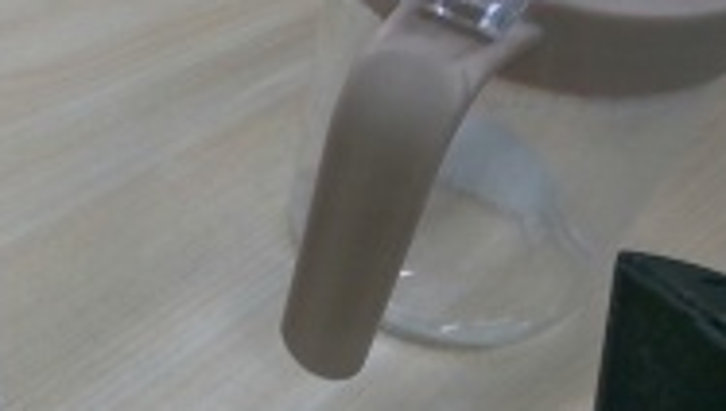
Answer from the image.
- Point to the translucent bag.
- No translucent bag in view, so I can't say.
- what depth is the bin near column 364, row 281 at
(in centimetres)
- I don't see any bin in this image.
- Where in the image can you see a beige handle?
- column 374, row 191
